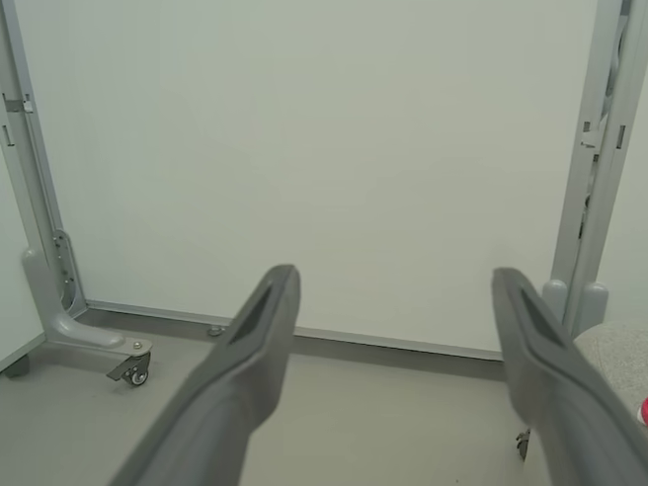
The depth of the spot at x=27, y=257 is 90.7 centimetres.
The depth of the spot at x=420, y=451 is 76.1 centimetres.
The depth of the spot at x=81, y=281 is 108.6 centimetres.
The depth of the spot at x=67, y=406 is 91.4 centimetres.
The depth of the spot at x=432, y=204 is 79.8 centimetres.
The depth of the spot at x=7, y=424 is 88.5 centimetres.
